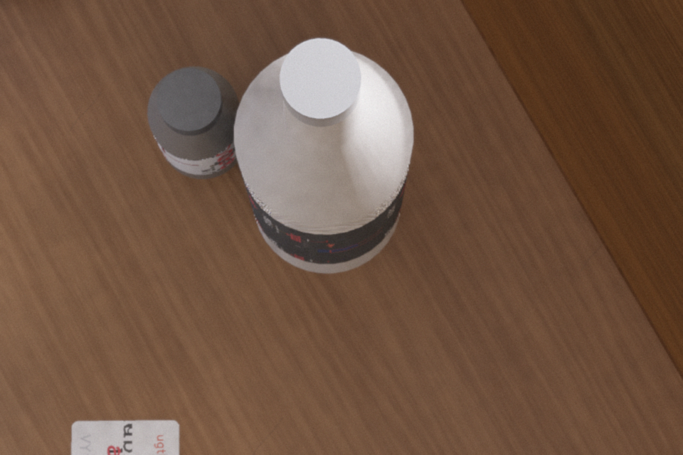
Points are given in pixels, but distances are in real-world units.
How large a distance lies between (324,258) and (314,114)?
0.239 meters

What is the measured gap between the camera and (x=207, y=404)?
1.043m

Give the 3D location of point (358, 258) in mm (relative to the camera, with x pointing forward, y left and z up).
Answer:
(1017, -8, -15)

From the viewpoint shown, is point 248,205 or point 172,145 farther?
point 248,205

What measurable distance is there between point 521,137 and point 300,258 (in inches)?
5.48

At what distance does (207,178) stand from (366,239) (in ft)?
0.429

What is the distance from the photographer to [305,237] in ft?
3.015

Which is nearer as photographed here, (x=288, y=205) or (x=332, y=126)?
(x=332, y=126)

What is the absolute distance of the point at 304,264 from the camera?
1.030 metres

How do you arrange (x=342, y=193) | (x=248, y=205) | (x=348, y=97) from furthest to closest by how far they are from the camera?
(x=248, y=205)
(x=342, y=193)
(x=348, y=97)

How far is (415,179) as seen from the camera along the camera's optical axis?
3.474 ft

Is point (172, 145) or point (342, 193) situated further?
point (172, 145)

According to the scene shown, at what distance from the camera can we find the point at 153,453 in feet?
3.410

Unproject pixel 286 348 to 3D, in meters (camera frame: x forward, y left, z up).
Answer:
(1.047, 0.028, -0.061)

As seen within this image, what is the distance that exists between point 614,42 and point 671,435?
7.88 inches

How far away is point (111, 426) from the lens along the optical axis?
1041 mm

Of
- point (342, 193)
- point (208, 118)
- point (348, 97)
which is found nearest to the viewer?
point (348, 97)

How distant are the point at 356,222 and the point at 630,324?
0.220 metres

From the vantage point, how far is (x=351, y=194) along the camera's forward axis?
85.3cm

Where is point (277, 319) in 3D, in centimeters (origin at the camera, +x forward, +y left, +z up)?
(104.9, 3.3, -4.7)

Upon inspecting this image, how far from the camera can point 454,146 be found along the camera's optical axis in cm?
106.1

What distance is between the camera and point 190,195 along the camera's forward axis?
105.8 centimetres

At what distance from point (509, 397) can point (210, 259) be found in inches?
6.58
